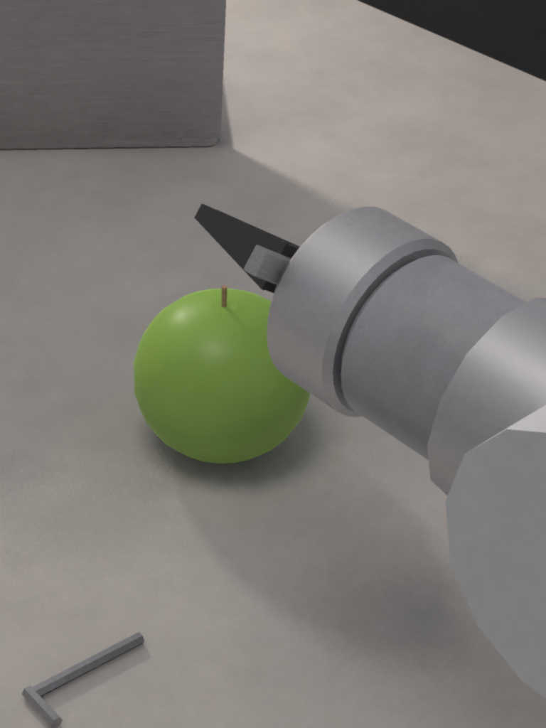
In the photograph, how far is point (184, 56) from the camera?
0.983 m

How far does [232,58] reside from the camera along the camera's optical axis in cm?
115.5

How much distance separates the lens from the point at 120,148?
1037mm

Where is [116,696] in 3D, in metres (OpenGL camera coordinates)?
(-0.061, -0.131, -0.652)

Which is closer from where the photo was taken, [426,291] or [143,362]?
[426,291]

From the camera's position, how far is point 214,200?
987mm

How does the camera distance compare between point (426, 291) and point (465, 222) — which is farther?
point (465, 222)

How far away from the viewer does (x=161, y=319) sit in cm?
75.3

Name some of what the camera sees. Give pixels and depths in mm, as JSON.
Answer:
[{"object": "hex key", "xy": [73, 674], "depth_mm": 656}]

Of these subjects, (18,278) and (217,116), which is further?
(217,116)

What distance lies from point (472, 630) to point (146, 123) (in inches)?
17.80

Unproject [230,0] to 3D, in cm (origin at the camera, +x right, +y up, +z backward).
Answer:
(-3.2, 27.3, -124.2)

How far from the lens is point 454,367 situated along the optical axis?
1.703 ft

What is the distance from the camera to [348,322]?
545mm

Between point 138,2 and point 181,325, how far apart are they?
11.19 inches

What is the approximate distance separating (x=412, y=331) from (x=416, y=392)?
20 millimetres

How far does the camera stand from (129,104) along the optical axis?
100.9 cm

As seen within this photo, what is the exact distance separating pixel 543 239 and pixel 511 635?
1.618 feet
